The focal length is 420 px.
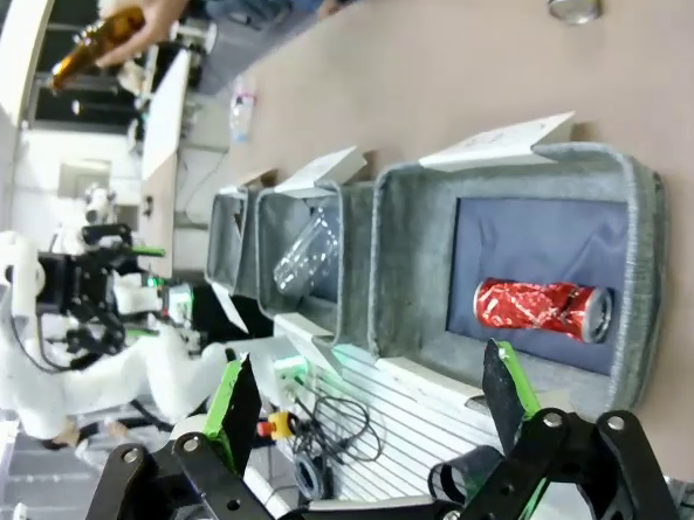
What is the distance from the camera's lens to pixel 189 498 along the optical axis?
0.096 metres

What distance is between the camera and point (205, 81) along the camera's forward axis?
4.456 meters

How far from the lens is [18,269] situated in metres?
0.327

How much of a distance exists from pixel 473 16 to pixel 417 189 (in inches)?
9.49

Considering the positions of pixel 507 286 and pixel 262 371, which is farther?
pixel 262 371

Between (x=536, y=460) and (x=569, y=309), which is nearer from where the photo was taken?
(x=536, y=460)

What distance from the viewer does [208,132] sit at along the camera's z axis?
2.929 metres

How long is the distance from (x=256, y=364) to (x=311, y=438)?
24.3cm

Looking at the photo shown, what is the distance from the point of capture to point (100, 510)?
0.248ft

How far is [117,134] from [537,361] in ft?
19.700

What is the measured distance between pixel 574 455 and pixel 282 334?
3.355 feet

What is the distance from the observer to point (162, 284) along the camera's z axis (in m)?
2.027

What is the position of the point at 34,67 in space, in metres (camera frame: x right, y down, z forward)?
(-4.086, -2.518, 4.078)

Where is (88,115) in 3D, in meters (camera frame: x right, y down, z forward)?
(-3.495, -1.957, 4.794)

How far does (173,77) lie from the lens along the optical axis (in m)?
2.096

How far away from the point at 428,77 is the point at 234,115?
0.657 metres

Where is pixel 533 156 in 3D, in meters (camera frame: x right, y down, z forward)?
(0.145, -0.081, 0.304)

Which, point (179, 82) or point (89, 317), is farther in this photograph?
point (179, 82)

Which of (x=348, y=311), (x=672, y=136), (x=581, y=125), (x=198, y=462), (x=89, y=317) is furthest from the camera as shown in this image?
(x=348, y=311)

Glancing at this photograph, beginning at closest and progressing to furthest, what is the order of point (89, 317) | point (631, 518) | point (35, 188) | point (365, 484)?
1. point (631, 518)
2. point (89, 317)
3. point (365, 484)
4. point (35, 188)

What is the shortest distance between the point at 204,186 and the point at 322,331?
2334 millimetres

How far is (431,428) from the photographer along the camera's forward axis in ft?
2.355

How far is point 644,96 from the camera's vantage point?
0.991ft
